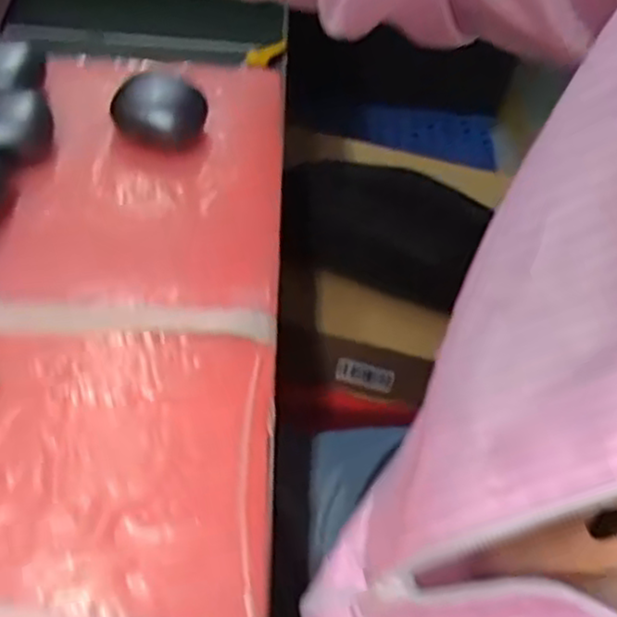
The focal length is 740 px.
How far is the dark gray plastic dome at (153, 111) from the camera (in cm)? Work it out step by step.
Endpoints: (109, 110), (208, 109)
Real size ≈ 6.1 cm
Size in pixels = √((208 - 109)² + (110 - 109)²) = 99 px
Distance from the camera = focal length · real size / size in pixels = 740 · 6.1 / 99 = 45.6 cm
